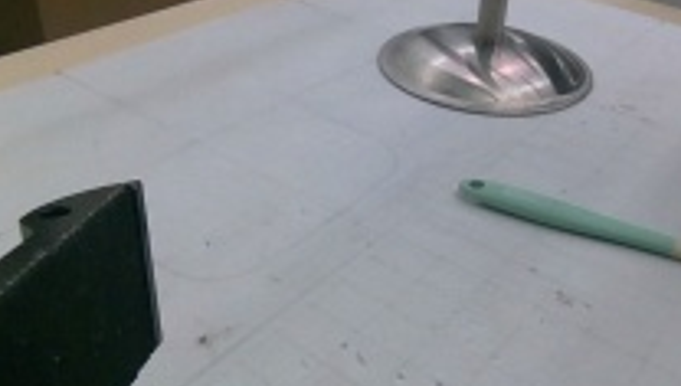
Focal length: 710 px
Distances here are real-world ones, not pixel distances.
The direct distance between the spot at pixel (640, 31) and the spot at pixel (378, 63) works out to 247 millimeters.
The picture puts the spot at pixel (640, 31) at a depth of 574 millimeters.
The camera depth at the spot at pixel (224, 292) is 301 millimeters.
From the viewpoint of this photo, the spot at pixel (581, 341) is 276 millimeters away.
